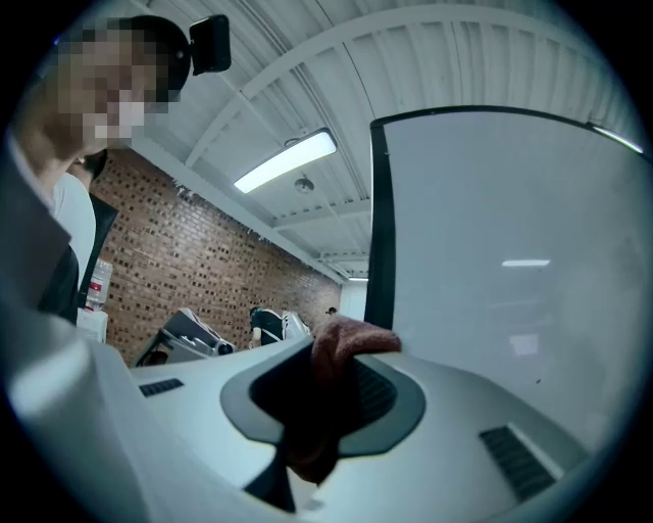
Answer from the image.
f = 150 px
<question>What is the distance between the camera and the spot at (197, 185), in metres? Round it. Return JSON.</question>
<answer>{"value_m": 1.5}</answer>
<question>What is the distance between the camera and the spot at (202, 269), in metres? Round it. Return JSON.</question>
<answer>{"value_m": 1.6}</answer>
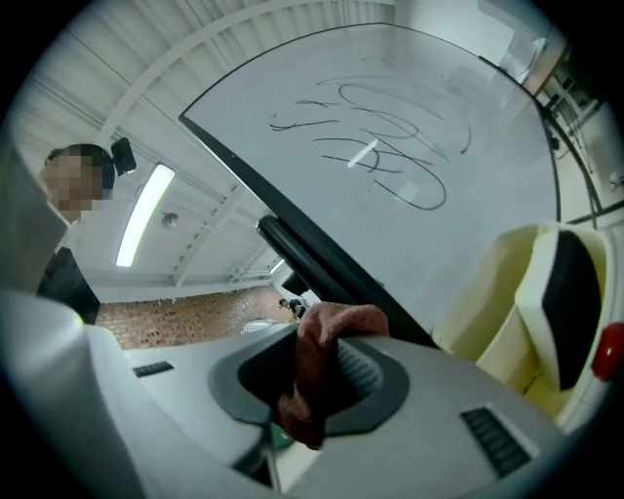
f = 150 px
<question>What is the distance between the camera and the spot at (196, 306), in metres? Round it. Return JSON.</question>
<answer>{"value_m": 2.0}</answer>
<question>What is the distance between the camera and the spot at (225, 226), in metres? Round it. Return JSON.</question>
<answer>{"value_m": 2.3}</answer>
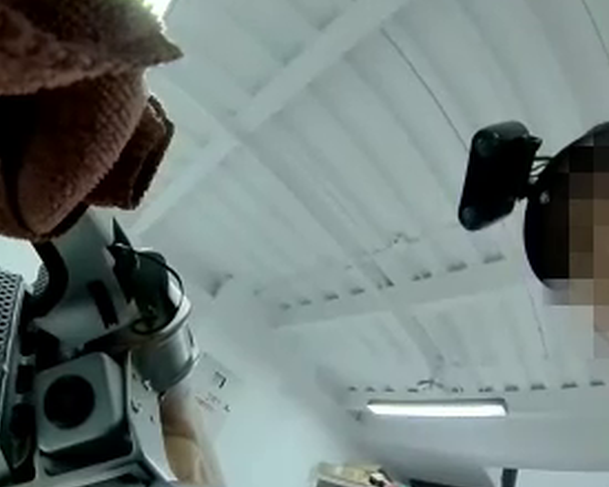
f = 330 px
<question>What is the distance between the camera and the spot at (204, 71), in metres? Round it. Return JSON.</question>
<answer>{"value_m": 1.6}</answer>
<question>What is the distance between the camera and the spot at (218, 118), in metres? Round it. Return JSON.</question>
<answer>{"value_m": 1.7}</answer>
